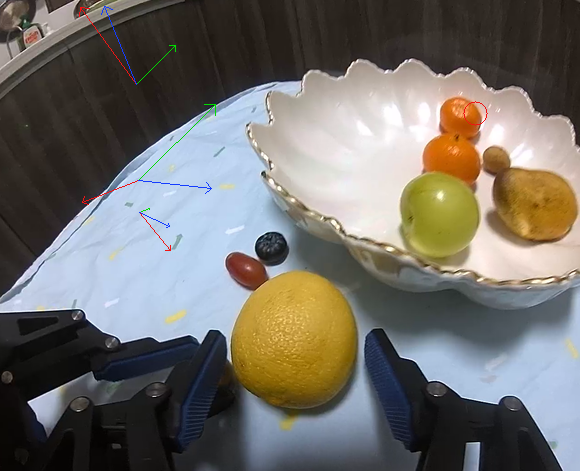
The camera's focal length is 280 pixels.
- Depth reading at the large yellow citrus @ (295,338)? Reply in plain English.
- 9.2 cm or so.
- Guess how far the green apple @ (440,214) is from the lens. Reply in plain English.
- The green apple @ (440,214) sits about 12.6 cm away.
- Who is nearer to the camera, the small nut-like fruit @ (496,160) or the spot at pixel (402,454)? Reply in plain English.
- That would be the spot at pixel (402,454).
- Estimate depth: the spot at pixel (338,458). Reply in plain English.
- Roughly 9.4 cm.
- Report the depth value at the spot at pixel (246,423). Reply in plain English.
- It's 11.1 cm away.
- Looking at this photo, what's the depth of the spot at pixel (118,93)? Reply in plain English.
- Estimated at 62.3 cm.
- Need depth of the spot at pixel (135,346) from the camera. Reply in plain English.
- Estimated at 11.6 cm.
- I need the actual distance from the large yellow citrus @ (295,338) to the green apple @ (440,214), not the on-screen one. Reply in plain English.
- I'd say 9.4 cm.
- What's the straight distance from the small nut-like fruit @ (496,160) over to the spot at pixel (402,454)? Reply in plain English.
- Looks like 22.4 cm.
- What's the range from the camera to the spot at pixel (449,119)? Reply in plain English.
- It's 22.3 cm away.
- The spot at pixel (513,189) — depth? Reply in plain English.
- Close to 13.1 cm.
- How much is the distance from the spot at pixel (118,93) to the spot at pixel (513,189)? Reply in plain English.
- roughly 89.0 cm
